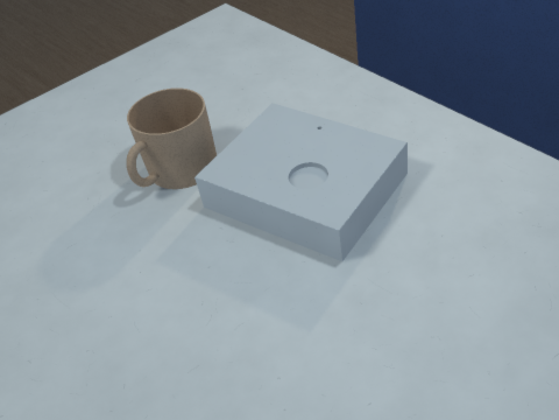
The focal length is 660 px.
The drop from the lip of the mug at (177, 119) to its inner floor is 74 millimetres.
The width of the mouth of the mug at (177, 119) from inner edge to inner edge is 81 millimetres.
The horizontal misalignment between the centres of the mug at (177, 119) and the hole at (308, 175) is 173 millimetres.
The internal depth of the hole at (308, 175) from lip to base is 6 millimetres.
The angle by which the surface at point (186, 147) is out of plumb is 1 degree.
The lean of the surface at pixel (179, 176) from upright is 2 degrees.
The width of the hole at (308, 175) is 41 millimetres.
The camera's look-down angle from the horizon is 44 degrees.
